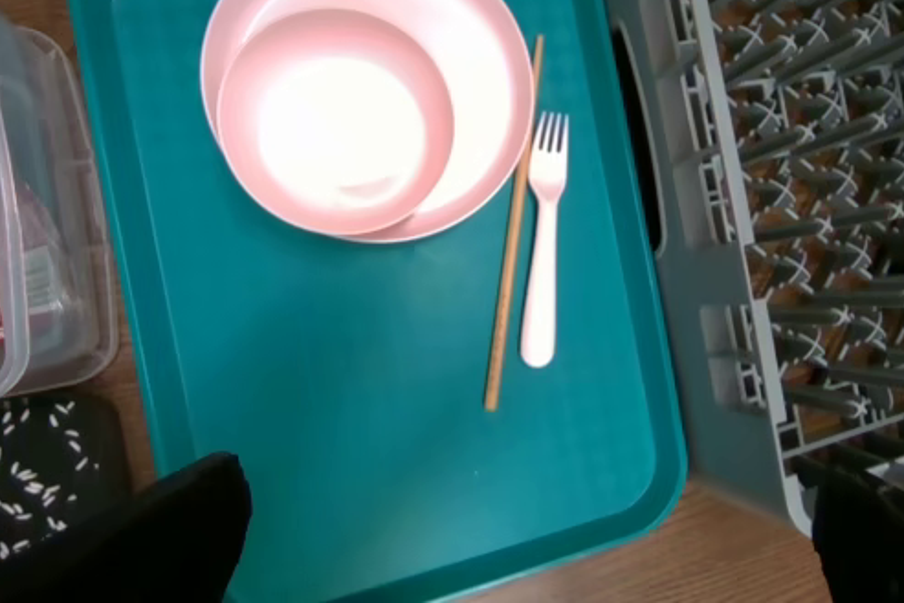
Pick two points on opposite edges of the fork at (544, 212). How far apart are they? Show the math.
Actual size ≈ 16.3 cm
Opposite edges: (534, 367), (551, 113)
Size in the image = √((551 - 534)² + (367 - 113)²) = 255 px
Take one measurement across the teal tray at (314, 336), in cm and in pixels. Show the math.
Actual size ≈ 29.9 cm
Opposite edges: (126, 297), (637, 200)
Size in the image = √((637 - 126)² + (297 - 200)²) = 520 px
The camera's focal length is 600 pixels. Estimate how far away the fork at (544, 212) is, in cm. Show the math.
Depth = focal length · actual size / size in the image = 600 · 16.3 / 255 = 38.4 cm
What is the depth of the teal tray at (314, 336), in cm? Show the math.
Depth = focal length · actual size / size in the image = 600 · 29.9 / 520 = 34.5 cm
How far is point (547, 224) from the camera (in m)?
0.38
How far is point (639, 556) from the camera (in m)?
0.39
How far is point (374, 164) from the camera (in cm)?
35.2
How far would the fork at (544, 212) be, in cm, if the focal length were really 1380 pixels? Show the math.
Depth = focal length · actual size / size in the image = 1380 · 16.3 / 255 = 88.2 cm
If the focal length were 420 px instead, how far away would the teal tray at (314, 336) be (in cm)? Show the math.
Depth = focal length · actual size / size in the image = 420 · 29.9 / 520 = 24.1 cm
